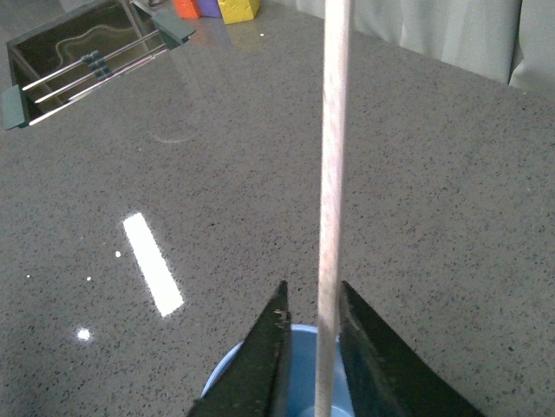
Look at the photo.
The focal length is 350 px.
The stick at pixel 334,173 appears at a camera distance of 8.2 cm.
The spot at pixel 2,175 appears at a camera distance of 51.0 cm.
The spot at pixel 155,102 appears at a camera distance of 54.3 cm.
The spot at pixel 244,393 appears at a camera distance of 6.0 cm.
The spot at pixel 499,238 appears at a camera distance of 26.1 cm.
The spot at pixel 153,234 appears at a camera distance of 35.3 cm.
